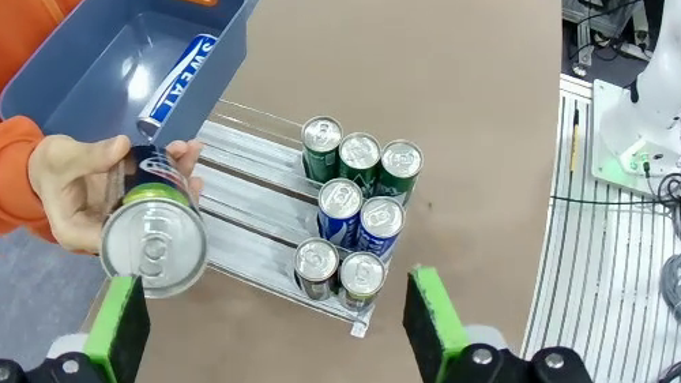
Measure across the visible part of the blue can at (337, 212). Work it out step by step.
Physical size ≈ 4.6 cm
Endpoints: (319, 212), (359, 214)
Size in the image = √((359 - 319)² + (214 - 212)²) = 40 px
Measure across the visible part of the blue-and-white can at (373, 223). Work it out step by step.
Physical size ≈ 4.9 cm
Endpoints: (359, 219), (400, 231)
Size in the image = √((400 - 359)² + (231 - 219)²) = 43 px
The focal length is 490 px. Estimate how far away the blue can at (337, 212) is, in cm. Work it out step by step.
Depth = focal length × physical size / size in the image = 490 × 4.6 / 40 = 56.4 cm
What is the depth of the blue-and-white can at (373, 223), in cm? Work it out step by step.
Depth = focal length × physical size / size in the image = 490 × 4.9 / 43 = 55.8 cm
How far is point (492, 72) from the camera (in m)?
0.811
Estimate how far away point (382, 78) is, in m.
0.822
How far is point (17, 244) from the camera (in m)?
1.664
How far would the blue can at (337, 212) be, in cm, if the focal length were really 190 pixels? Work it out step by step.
Depth = focal length × physical size / size in the image = 190 × 4.6 / 40 = 21.8 cm
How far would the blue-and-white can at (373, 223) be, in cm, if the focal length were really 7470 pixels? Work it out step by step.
Depth = focal length × physical size / size in the image = 7470 × 4.9 / 43 = 851.2 cm
